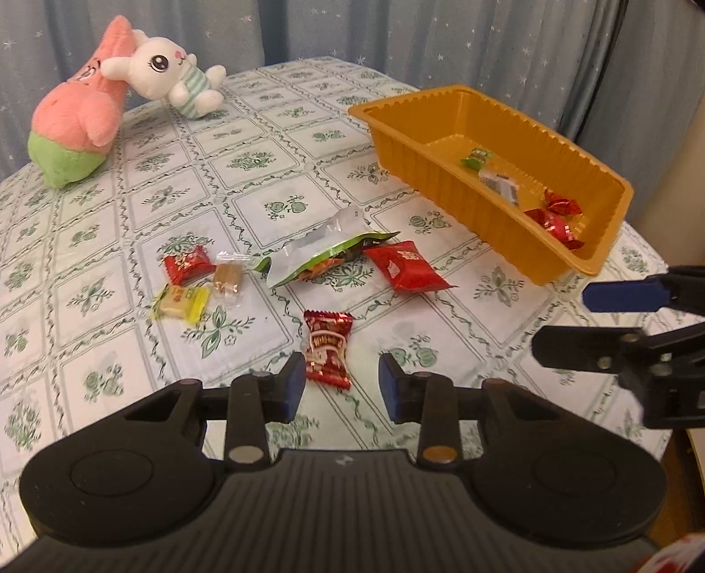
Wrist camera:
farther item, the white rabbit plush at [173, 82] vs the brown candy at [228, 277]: white rabbit plush
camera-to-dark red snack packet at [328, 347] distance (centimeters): 20.2
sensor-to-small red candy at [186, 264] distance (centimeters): 23.5
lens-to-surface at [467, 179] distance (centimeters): 23.7
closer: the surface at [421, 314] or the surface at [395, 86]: surface at [421, 314]
